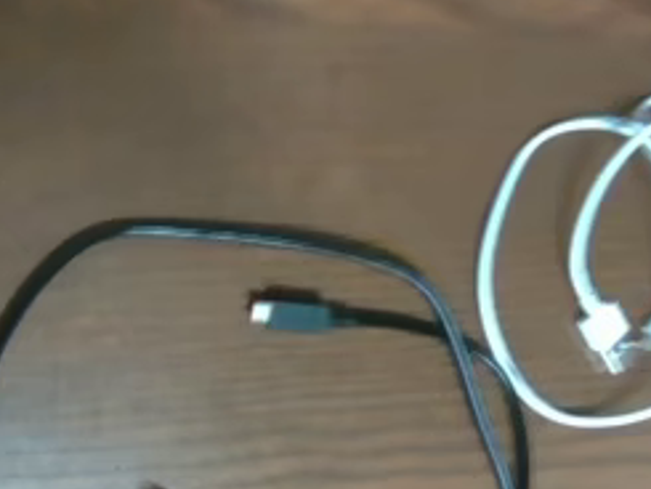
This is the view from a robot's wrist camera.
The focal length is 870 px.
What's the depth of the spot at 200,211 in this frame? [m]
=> About 0.28 meters.
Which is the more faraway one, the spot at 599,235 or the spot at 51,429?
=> Probably the spot at 599,235.
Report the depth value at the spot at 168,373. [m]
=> The camera is 0.27 meters from the spot at 168,373.
